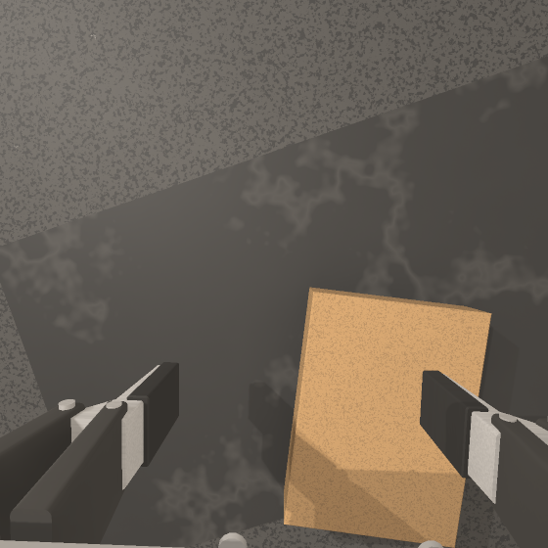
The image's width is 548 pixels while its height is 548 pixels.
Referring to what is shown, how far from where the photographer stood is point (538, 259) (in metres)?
0.21

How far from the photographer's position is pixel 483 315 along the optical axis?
183 mm

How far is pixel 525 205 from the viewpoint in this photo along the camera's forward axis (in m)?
0.21

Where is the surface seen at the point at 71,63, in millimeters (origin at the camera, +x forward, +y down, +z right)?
(211, -132, -126)

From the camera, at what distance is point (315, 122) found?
0.686ft

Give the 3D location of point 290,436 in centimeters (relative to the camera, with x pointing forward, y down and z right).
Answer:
(21.9, 10.5, 1.0)

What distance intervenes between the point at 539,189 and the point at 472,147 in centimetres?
4.8

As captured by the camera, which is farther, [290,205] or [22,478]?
[290,205]

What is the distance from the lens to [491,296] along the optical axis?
0.21 m

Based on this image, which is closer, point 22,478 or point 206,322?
point 22,478

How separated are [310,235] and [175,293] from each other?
3.66 inches

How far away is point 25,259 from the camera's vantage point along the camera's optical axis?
21.8 centimetres

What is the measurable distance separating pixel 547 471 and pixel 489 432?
25 millimetres

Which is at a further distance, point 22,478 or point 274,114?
point 274,114

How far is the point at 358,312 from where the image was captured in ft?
0.60

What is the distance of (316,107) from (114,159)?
13.1 centimetres

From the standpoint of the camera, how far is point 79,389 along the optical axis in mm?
221
